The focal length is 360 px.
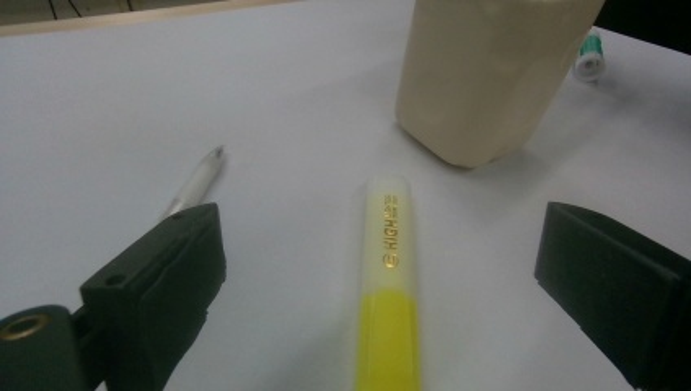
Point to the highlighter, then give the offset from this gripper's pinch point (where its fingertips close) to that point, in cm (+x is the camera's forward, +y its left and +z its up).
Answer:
(388,277), offset (4.4, -0.9, -2.9)

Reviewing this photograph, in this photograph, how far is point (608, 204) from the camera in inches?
9.04

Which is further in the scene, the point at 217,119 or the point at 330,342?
the point at 217,119

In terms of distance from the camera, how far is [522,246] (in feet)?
0.647

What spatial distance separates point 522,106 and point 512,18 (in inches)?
2.34

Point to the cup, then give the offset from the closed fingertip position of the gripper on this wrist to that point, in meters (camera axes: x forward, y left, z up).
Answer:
(491, 74), offset (0.071, -0.067, 0.071)

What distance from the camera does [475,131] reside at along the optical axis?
21.0 centimetres

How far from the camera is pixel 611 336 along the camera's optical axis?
7.1cm

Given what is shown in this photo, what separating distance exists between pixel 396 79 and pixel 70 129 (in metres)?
0.255

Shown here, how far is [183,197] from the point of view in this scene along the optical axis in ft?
0.622

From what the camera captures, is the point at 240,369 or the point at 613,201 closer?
the point at 240,369

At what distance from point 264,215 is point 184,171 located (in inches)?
2.42

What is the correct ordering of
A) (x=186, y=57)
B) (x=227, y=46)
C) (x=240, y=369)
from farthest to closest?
(x=227, y=46), (x=186, y=57), (x=240, y=369)

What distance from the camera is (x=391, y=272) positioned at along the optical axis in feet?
0.524

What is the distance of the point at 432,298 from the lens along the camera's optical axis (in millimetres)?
169

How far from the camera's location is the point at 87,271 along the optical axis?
16.2 centimetres

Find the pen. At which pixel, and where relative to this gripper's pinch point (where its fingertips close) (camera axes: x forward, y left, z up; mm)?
(196,183), offset (85, 94, 15)

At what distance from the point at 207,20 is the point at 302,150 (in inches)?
9.66

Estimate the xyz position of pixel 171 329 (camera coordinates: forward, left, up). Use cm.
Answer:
(6.6, 3.3, -2.5)

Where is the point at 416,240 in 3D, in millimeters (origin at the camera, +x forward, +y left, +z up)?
(194, -38, -24)
